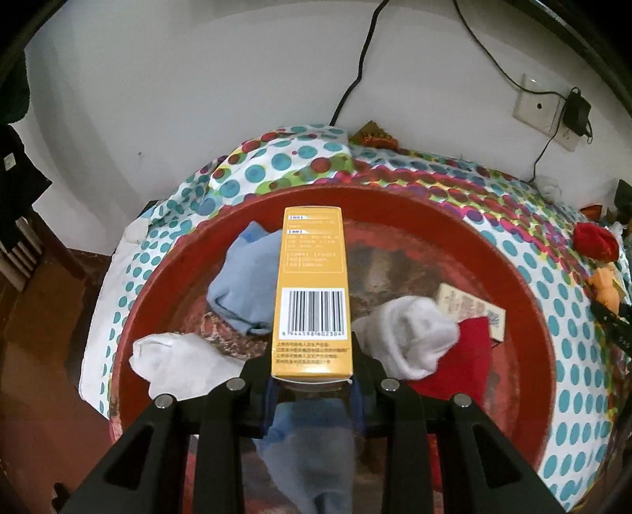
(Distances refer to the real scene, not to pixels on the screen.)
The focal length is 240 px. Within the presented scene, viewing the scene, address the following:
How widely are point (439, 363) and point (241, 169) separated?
0.281 metres

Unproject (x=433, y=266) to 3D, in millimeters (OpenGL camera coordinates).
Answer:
(111, 6, -203)

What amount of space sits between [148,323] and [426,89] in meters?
0.429

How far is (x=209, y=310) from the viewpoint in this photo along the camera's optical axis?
18.4 centimetres

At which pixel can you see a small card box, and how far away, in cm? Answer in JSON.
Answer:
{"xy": [472, 310], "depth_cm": 14.5}

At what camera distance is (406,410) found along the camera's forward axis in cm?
6.3

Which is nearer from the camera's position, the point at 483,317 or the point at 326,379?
the point at 326,379

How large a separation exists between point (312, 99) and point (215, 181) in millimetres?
193

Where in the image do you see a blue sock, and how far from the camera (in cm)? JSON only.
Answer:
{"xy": [247, 285], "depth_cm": 15.3}

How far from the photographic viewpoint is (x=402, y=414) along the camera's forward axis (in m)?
0.061

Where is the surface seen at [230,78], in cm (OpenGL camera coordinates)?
(-13.0, 30.9, -28.0)

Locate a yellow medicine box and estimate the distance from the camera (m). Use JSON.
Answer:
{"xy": [311, 292], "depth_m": 0.096}

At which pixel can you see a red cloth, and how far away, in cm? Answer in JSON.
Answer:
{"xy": [462, 363], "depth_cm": 10.8}

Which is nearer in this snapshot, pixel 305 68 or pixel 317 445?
pixel 317 445

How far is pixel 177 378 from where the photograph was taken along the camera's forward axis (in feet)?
0.353

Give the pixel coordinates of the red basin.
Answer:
[529,316]

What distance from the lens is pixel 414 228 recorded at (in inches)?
8.54

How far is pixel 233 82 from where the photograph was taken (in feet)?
0.933

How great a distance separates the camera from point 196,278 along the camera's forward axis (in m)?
0.193

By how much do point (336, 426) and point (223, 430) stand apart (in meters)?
0.075

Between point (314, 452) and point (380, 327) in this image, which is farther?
point (380, 327)

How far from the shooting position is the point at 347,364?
82 millimetres
